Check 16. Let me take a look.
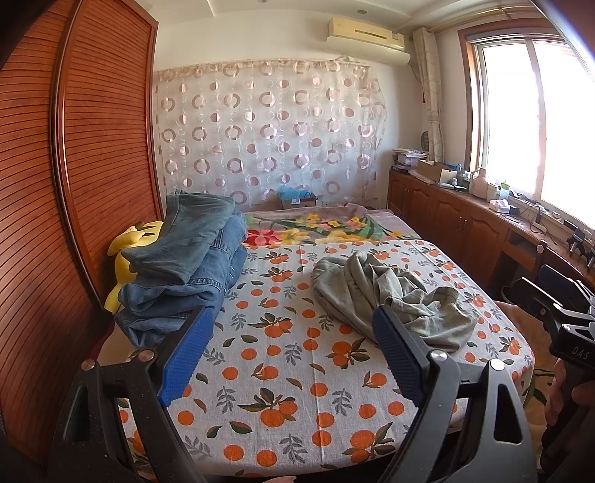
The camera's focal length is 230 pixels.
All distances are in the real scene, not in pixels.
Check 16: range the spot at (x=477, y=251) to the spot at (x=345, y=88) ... 1.84 metres.
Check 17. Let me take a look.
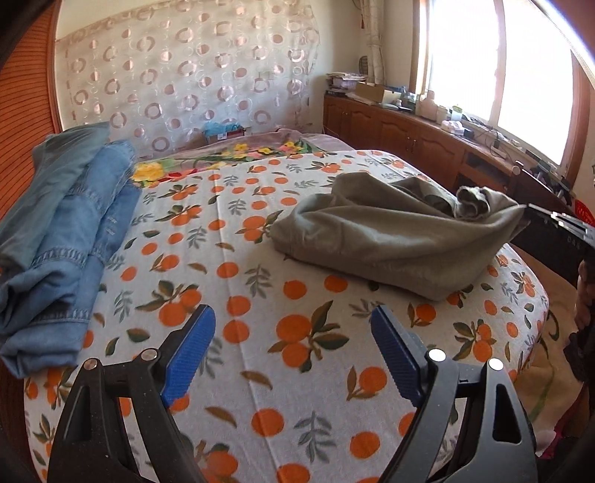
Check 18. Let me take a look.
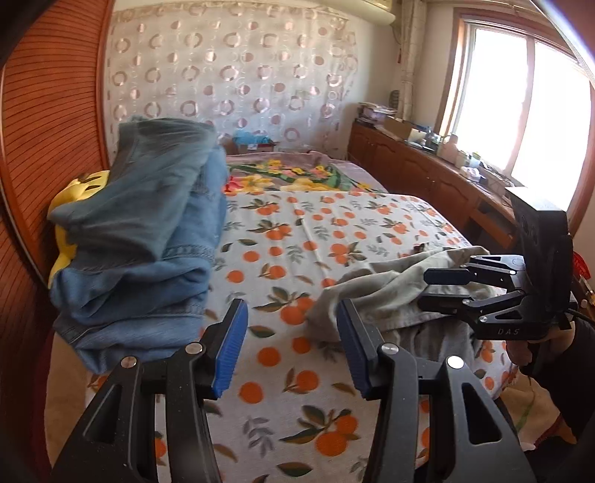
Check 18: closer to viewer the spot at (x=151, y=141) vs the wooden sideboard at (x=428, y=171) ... The spot at (x=151, y=141).
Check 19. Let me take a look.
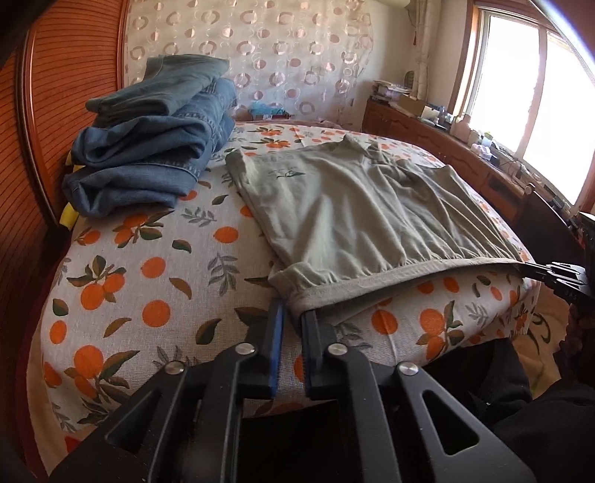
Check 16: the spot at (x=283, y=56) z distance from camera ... 1.59 metres.
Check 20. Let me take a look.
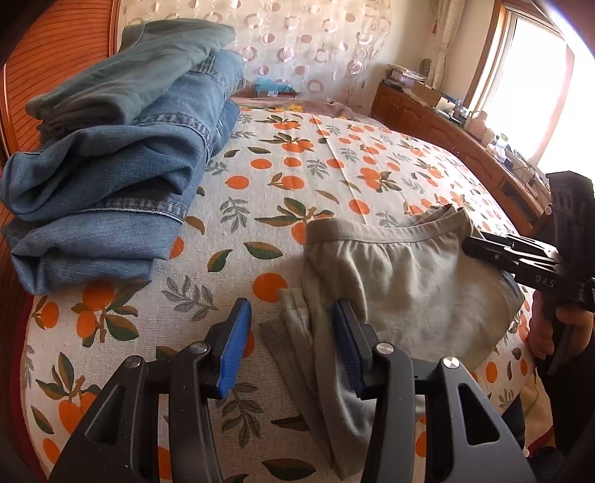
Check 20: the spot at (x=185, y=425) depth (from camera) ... 0.04 metres.
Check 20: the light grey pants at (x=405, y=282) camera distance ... 0.13 metres.
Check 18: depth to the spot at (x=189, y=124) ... 0.25 metres.
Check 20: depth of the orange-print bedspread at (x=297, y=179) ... 0.22 metres.
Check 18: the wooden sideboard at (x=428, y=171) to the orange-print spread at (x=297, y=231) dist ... 1.55 metres.
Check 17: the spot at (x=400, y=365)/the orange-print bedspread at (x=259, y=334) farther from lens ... The orange-print bedspread at (x=259, y=334).
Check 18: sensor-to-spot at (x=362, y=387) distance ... 0.06 metres.
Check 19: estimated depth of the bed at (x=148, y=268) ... 0.15 metres.
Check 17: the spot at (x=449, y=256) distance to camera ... 0.17 metres.
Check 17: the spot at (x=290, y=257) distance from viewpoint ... 0.22 metres.
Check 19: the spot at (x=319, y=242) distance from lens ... 0.18 metres.
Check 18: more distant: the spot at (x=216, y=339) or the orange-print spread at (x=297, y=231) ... The orange-print spread at (x=297, y=231).
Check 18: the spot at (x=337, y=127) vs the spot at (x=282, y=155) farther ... The spot at (x=337, y=127).
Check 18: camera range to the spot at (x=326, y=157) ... 1.47 metres.
